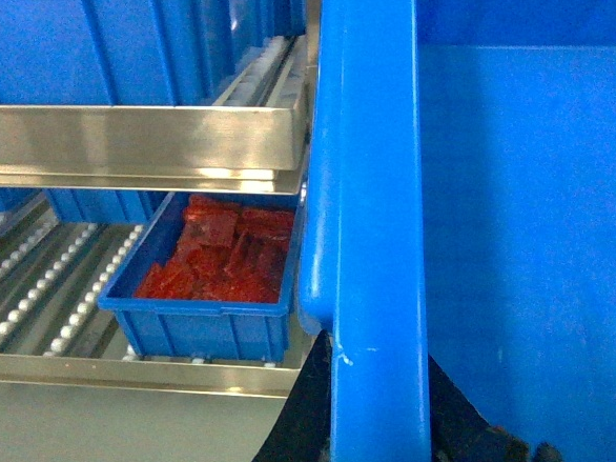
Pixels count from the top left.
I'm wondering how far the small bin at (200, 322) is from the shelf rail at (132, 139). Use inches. Around 17.4 inches.
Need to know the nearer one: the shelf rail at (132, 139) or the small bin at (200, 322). the shelf rail
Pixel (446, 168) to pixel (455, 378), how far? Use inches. Roughly 4.6 inches in a straight line.
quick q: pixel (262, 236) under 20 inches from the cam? nope
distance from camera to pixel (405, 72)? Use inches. 3.2 inches, roughly.
